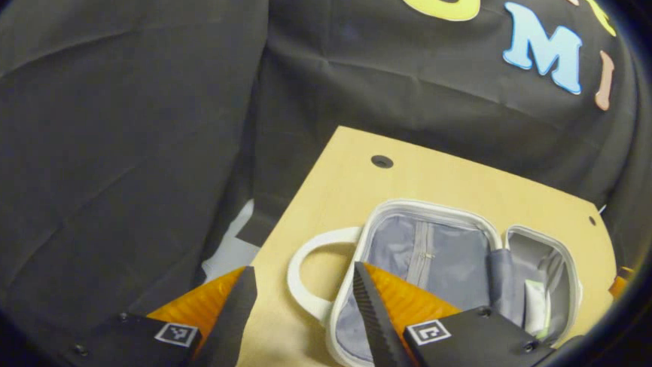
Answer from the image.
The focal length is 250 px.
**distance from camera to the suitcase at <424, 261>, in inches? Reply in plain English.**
Around 12.7 in.

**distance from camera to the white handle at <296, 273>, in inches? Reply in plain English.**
Around 11.5 in.

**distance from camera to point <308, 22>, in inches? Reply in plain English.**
Around 31.4 in.

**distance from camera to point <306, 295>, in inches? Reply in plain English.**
Around 10.4 in.

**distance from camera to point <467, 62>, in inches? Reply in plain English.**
Around 27.5 in.

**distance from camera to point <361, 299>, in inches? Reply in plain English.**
Around 4.5 in.

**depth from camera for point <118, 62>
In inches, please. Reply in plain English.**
Depth: 14.0 in.

